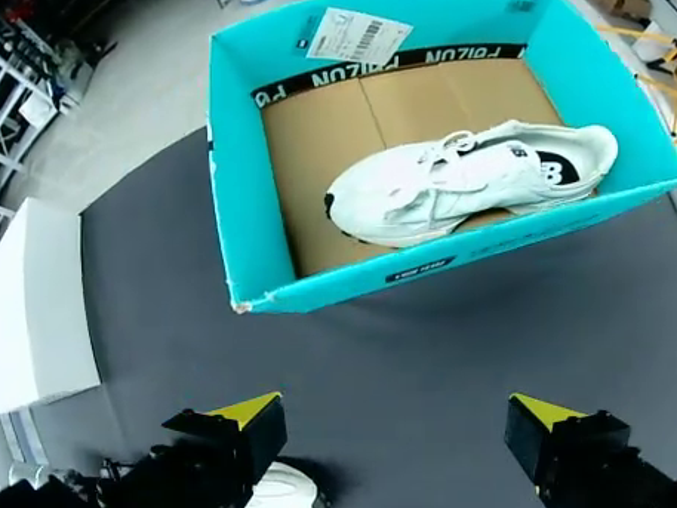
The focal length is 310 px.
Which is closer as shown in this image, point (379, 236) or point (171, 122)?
point (379, 236)

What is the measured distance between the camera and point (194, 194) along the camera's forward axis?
38.9cm

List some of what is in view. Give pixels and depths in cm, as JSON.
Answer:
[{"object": "white paper label", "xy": [359, 34], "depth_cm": 29.8}]

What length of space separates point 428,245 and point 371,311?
6.49 inches

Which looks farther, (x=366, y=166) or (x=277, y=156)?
(x=277, y=156)

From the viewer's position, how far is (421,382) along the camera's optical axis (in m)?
0.299

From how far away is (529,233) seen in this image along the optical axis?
8.64 inches

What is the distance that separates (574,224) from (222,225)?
301 millimetres

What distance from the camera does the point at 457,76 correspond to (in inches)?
14.11

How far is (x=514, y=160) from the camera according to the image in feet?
0.756

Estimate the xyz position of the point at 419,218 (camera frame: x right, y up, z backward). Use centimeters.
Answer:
(6.9, 3.1, -26.2)

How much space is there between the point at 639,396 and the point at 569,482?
411 mm

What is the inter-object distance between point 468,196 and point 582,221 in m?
0.130

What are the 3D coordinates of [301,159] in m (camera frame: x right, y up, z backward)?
(-0.047, 0.114, -0.363)

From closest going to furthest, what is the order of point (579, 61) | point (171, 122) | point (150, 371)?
point (579, 61) → point (150, 371) → point (171, 122)

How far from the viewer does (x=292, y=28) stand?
0.271 metres

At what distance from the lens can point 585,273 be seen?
28.7cm

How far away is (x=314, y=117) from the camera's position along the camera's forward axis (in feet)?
1.222
